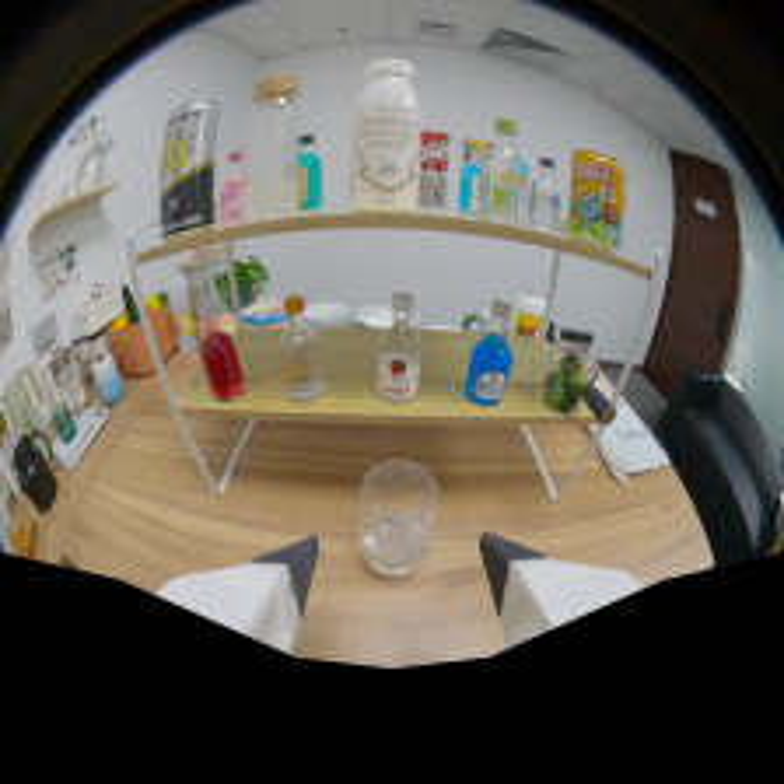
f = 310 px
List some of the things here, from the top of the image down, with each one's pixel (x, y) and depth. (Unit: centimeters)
- clear glass bottle: [309, 166]; 25.1 cm
- clear glass bottle: [505, 169]; 16.7 cm
- blue liquid bottle: [474, 173]; 24.8 cm
- yellow beverage can: [596, 180]; 15.5 cm
- pink bottle: [232, 190]; 25.5 cm
- clear glass bottle: [544, 190]; 25.2 cm
- white bottle: [183, 327]; 64.8 cm
- clear glass bottle: [400, 344]; 25.5 cm
- two-tier shelf rack: [348, 355]; 36.4 cm
- red liquid bottle: [218, 355]; 25.1 cm
- blue liquid bottle: [491, 362]; 26.2 cm
- clear glass bottle: [302, 362]; 25.9 cm
- clear glass bottle: [222, 365]; 25.7 cm
- clear drinking glass: [397, 498]; 29.2 cm

